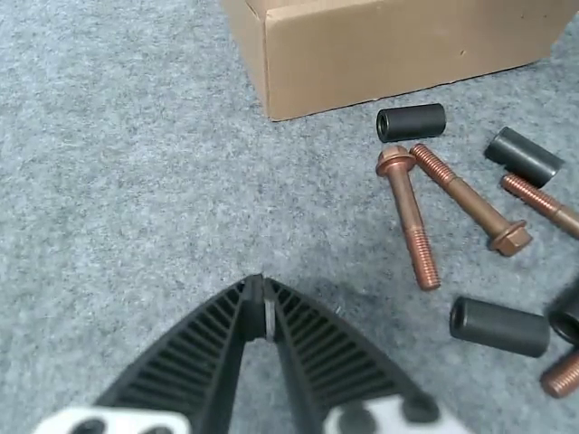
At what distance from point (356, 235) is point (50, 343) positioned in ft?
0.481

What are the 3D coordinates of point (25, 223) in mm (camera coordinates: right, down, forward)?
(-131, 3, 204)

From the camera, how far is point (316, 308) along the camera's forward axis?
0.113 m

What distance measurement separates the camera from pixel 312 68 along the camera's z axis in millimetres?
215

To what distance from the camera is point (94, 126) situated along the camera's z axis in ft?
0.784

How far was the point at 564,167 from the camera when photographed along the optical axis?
0.228 m

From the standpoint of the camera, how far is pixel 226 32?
28.6cm

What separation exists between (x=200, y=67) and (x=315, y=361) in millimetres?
226

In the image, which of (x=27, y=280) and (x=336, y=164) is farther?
(x=336, y=164)

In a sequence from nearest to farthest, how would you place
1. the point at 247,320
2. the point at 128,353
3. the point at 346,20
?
1. the point at 247,320
2. the point at 128,353
3. the point at 346,20

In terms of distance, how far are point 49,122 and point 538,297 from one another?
10.89 inches

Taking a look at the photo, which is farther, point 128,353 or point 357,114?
point 357,114

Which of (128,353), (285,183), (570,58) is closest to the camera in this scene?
(128,353)

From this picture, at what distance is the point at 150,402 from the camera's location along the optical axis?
0.080 meters

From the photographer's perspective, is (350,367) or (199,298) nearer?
(350,367)

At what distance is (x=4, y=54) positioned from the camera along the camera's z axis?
27.2 cm

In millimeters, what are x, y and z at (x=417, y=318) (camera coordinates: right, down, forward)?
(58, 46, 184)

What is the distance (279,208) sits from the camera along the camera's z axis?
21.2cm

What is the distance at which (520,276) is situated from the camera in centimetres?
19.5

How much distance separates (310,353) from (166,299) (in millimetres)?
109

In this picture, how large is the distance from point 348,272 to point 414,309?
34 mm

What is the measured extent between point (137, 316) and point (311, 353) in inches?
4.45

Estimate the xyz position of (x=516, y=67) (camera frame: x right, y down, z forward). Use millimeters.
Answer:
(150, -99, 269)
